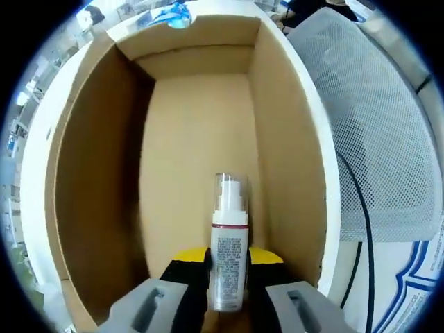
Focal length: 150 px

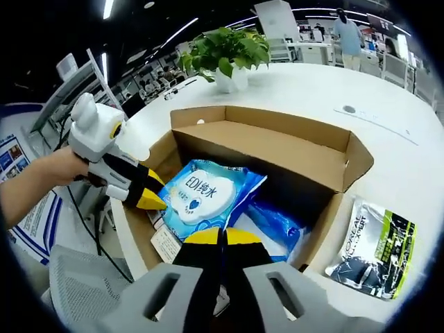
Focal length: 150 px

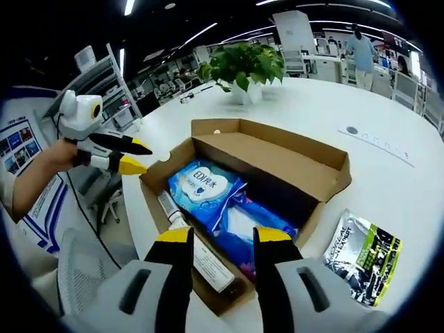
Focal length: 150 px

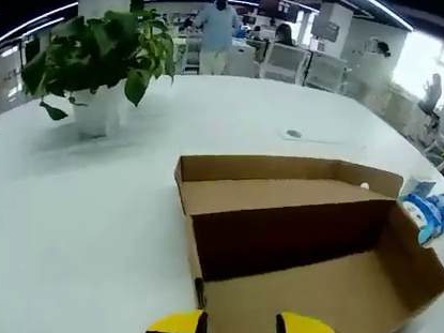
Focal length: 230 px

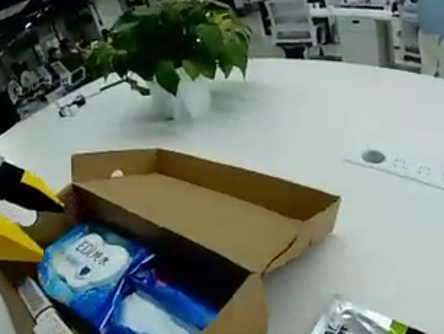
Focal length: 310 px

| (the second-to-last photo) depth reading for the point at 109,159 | 41.1 cm |
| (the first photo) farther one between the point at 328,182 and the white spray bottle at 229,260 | the point at 328,182 |
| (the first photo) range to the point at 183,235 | 12.9 cm |
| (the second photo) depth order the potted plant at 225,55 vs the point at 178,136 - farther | the potted plant at 225,55 |
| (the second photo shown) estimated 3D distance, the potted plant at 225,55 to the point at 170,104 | 53.5 cm |
